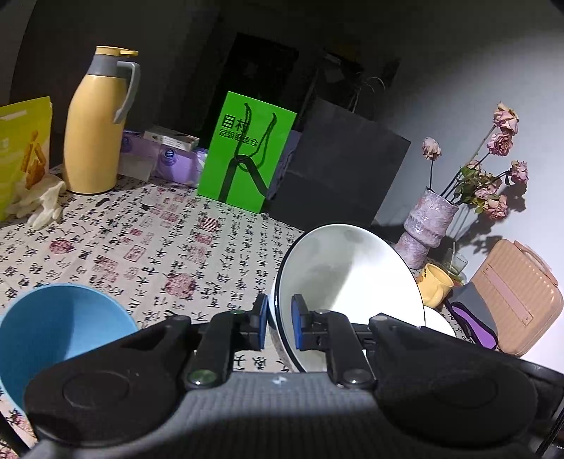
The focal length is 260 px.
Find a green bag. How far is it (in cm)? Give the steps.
Pixel: (246, 151)
Edge pixels: (210, 141), (277, 164)
Span in pixels = √((277 − 210)² + (164 − 141)²) = 71 px
Actual span ≈ 18.1 cm
Distance = focal length × actual span / span in pixels = 260 × 18.1 / 71 = 66.3 cm
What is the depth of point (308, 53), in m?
3.717
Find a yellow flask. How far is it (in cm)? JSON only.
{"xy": [94, 130], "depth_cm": 41.0}
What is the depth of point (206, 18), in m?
2.289
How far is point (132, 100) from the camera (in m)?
0.421
